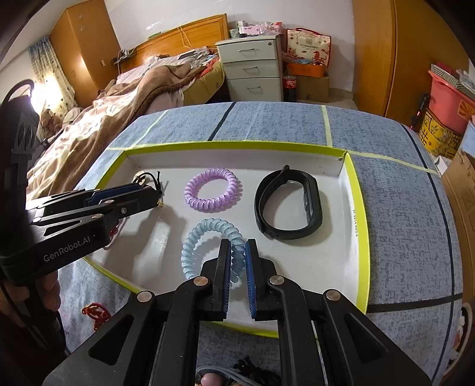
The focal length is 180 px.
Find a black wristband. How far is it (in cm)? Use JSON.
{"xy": [279, 177], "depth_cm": 15.4}
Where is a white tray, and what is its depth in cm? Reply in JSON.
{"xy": [142, 257], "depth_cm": 14.8}
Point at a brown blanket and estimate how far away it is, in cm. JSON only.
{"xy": [162, 79], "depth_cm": 68.7}
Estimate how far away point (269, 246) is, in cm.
13.6
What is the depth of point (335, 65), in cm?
105.3
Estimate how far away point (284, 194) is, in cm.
16.1
